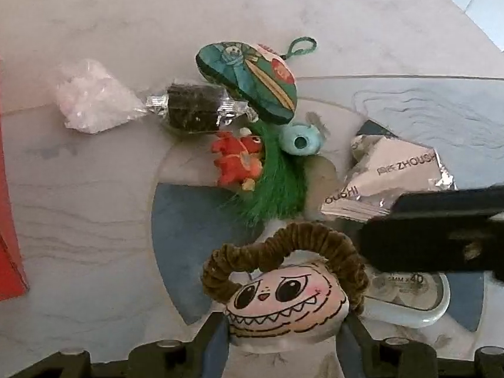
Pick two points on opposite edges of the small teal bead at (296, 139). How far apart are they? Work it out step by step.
Real span ≈ 3.0 cm
Opposite edges: (279, 142), (324, 136)
Span in the image = √((324 − 279)² + (142 − 136)²) = 45 px
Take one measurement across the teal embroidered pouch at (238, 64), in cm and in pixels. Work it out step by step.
Real span ≈ 7.2 cm
Opposite edges: (199, 53), (295, 82)
Span in the image = √((295 − 199)² + (82 − 53)²) = 100 px
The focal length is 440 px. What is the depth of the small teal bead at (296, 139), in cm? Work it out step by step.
Depth = focal length × real span ÷ span in the image = 440 × 3.0 ÷ 45 = 29.3 cm
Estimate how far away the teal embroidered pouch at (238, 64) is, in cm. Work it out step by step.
Depth = focal length × real span ÷ span in the image = 440 × 7.2 ÷ 100 = 31.7 cm
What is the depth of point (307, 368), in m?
0.229
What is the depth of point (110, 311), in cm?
21.4
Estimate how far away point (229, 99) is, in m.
0.289
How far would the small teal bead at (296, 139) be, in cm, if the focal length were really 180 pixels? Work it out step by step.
Depth = focal length × real span ÷ span in the image = 180 × 3.0 ÷ 45 = 12.0 cm
